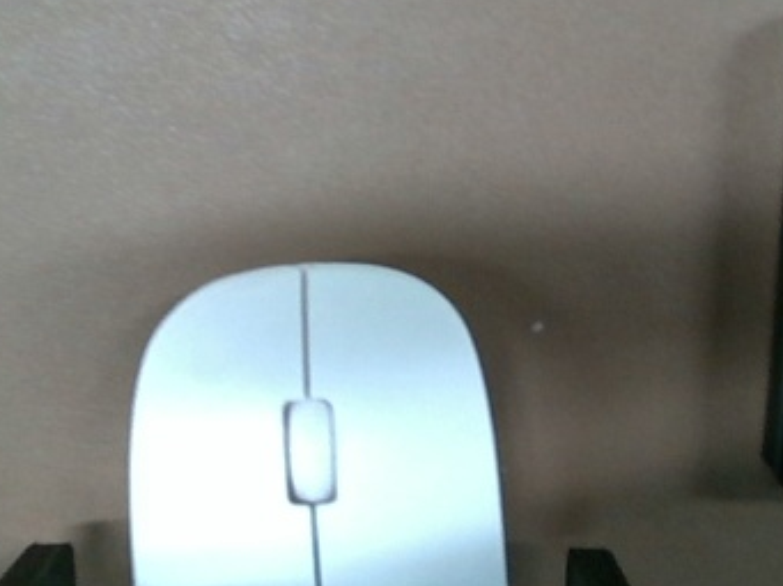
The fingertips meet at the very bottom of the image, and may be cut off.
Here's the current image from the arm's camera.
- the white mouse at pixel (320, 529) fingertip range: 0.04 meters
